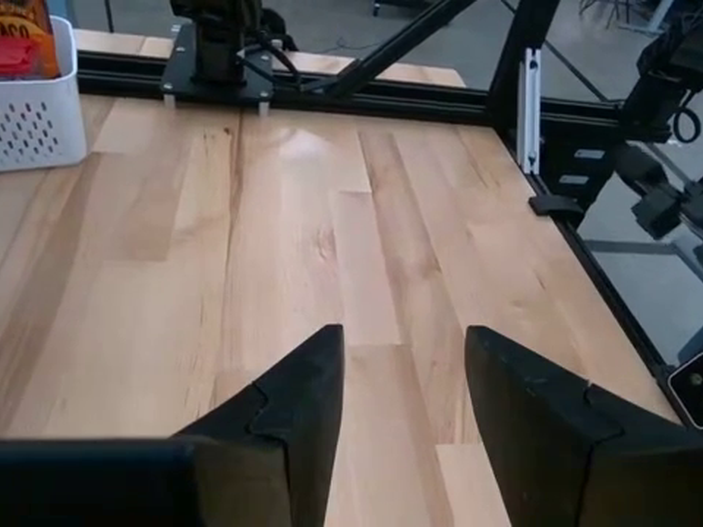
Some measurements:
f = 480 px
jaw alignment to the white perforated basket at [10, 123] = 0.305 m left and 0.035 m up
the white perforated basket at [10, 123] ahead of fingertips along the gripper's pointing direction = 0.310 m
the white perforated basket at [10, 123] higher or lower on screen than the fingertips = higher
